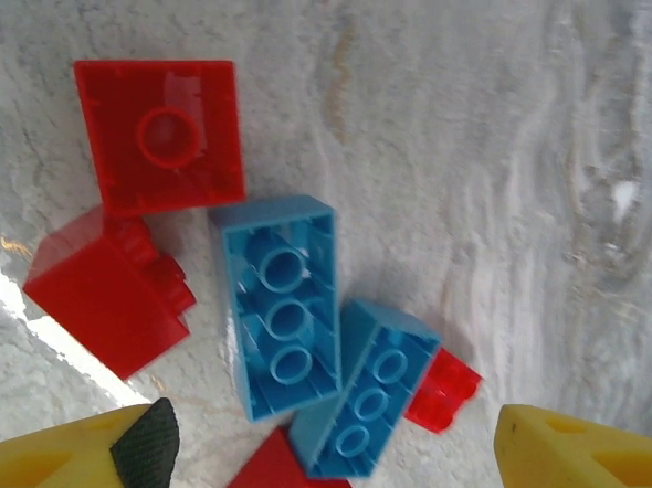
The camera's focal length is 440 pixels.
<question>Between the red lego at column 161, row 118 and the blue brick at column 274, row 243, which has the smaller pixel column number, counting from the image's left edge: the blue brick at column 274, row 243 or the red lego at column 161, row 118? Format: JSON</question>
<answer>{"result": "the red lego"}</answer>
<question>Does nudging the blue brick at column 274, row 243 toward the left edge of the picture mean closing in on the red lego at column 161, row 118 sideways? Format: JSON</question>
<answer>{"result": "yes"}</answer>
